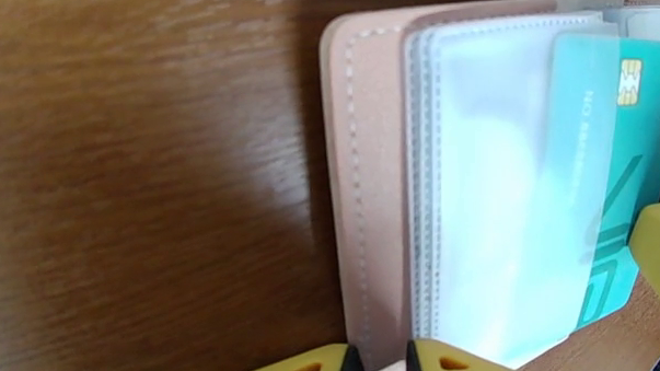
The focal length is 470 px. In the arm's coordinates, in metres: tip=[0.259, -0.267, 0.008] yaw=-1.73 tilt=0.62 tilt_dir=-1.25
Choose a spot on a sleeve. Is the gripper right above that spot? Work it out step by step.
Sleeve: pixel (493, 172)
Going straight down, the gripper lands at: (397, 348)
Offset right in the picture ≈ 0.017 m
Offset up in the picture ≈ 0.038 m
Picture right, in the arm's axes = (cos(yaw), sin(yaw)) = (cos(-1.73), sin(-1.73)) = (-0.159, -0.987)
Picture up, in the arm's axes = (-sin(yaw), cos(yaw)) = (0.987, -0.159)
Move = offset right × picture right + offset up × picture up = 0.017 × (-0.159, -0.987) + 0.038 × (0.987, -0.159) = (0.035, -0.023) m
Goal = tip + move = (0.259, -0.267) + (0.035, -0.023) = (0.294, -0.290) m
Length of the move = √(0.035² + (-0.023)²) = 0.042 m
Lined up (within 0.02 m)? 0.042 ≥ 0.02, so no
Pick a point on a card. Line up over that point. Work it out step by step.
Card: pixel (636, 139)
Going straight down, the gripper lands at: (397, 348)
Offset right in the picture ≈ 0.063 m
Offset up in the picture ≈ 0.041 m
Picture right, in the arm's axes = (cos(yaw), sin(yaw)) = (cos(-1.73), sin(-1.73)) = (-0.159, -0.987)
Picture up, in the arm's axes = (-sin(yaw), cos(yaw)) = (0.987, -0.159)
Move = offset right × picture right + offset up × picture up = 0.063 × (-0.159, -0.987) + 0.041 × (0.987, -0.159) = (0.030, -0.069) m
Goal = tip + move = (0.259, -0.267) + (0.030, -0.069) = (0.289, -0.336) m
Length of the move = √(0.030² + (-0.069)²) = 0.075 m
Lined up before moving (within 0.02 m)? 0.075 ≥ 0.02, so no
